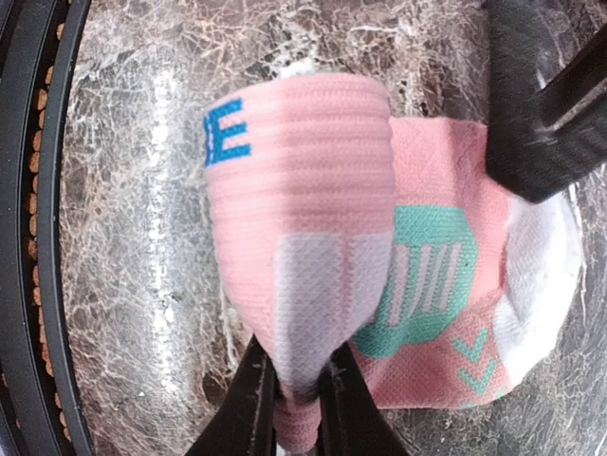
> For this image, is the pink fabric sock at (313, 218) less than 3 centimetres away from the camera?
no
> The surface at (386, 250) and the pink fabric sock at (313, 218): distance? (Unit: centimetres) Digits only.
1.9
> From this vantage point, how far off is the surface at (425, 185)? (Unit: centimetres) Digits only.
8.9
